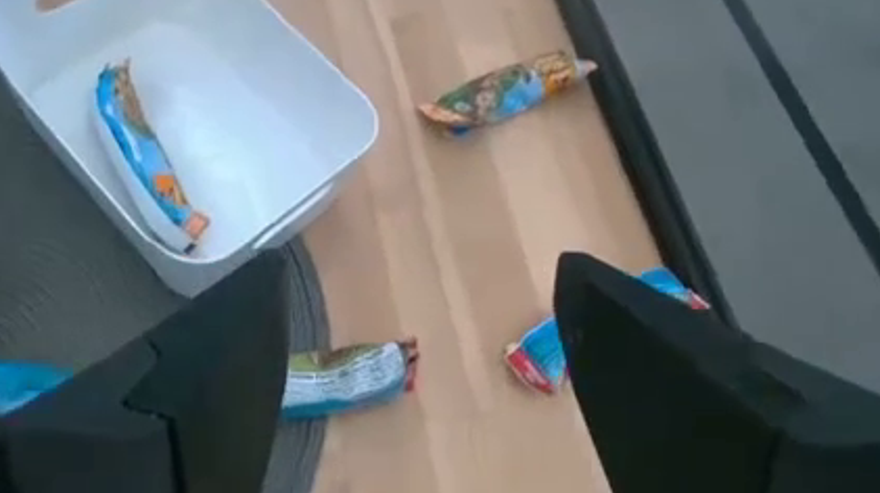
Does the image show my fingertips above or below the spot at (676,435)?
above
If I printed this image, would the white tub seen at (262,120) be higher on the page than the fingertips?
yes
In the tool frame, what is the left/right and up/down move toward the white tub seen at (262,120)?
left: 7.4 cm / down: 6.4 cm
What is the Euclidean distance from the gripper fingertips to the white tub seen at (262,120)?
34.8 cm
